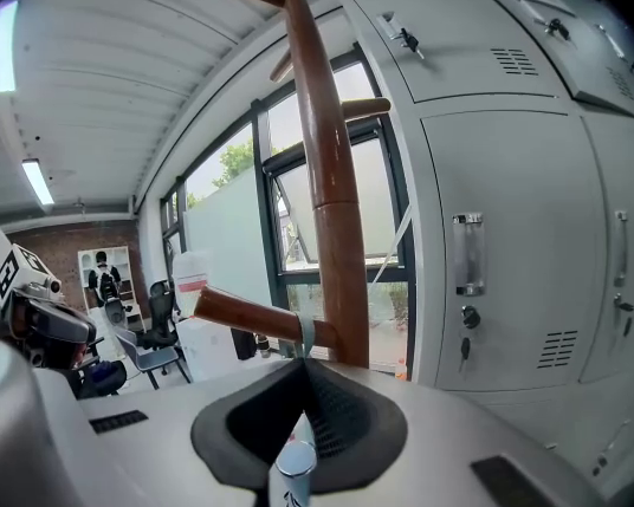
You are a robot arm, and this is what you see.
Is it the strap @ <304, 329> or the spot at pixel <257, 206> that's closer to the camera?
strap @ <304, 329>
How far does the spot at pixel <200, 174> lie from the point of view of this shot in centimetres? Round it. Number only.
197
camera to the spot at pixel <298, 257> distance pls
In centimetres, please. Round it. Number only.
146
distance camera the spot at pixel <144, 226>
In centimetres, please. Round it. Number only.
247
